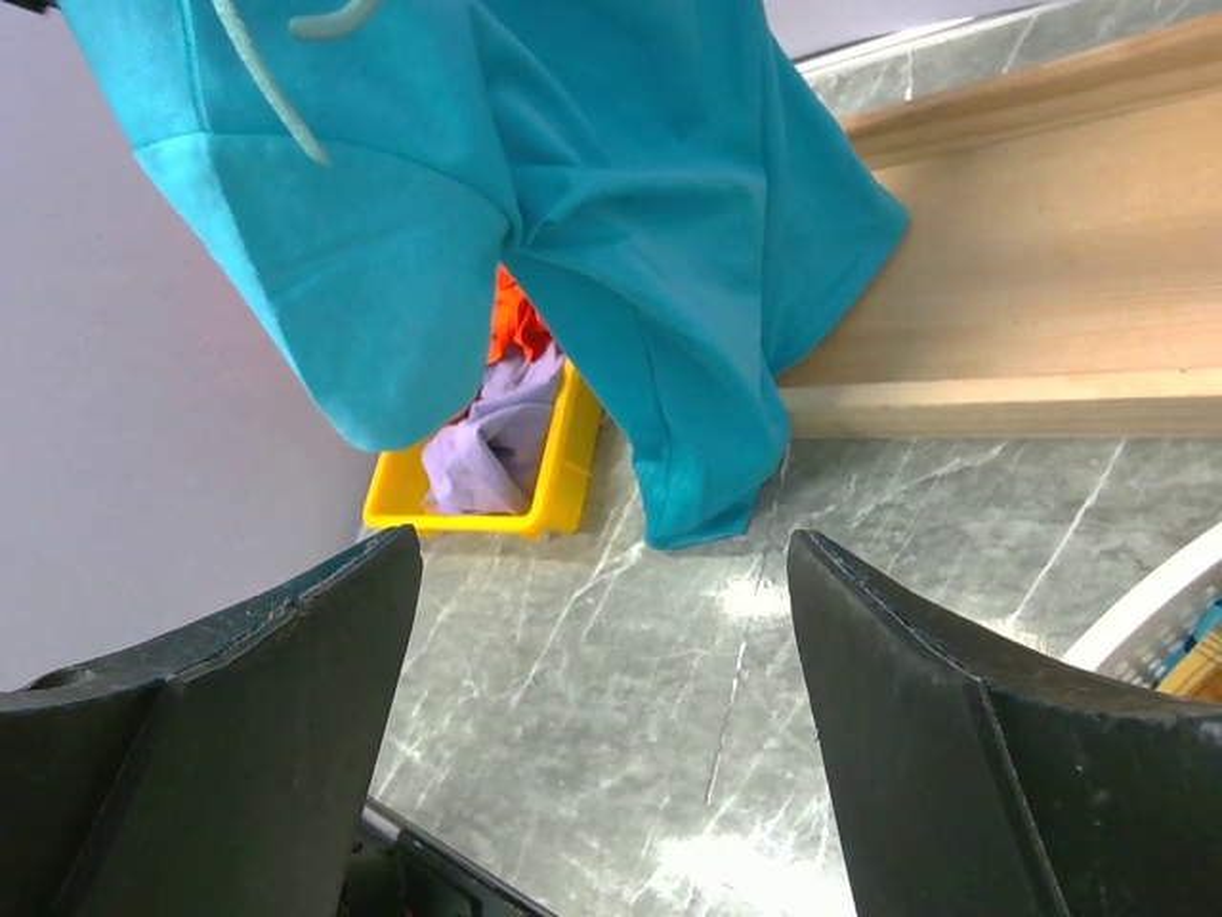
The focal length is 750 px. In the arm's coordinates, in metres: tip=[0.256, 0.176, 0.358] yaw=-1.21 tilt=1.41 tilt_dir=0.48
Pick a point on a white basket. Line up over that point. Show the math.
White basket: pixel (1142, 629)
Going straight down, the gripper lands at: (1024, 738)
Error right in the picture ≈ 0.071 m
Error up in the picture ≈ 0.029 m
Picture right, in the arm's axes = (cos(yaw), sin(yaw)) = (cos(-1.21), sin(-1.21)) = (0.353, -0.936)
Picture up, in the arm's axes = (-sin(yaw), cos(yaw)) = (0.936, 0.353)
Move = error right × picture right + error up × picture up = 0.071 × (0.353, -0.936) + 0.029 × (0.936, 0.353) = (0.052, -0.056) m
New position = tip + move = (0.256, 0.176) + (0.052, -0.056) = (0.308, 0.120) m
Length of the move = √(0.052² + (-0.056)²) = 0.076 m
Lined up already (within 0.02 m)? 0.076 ≥ 0.02, so no
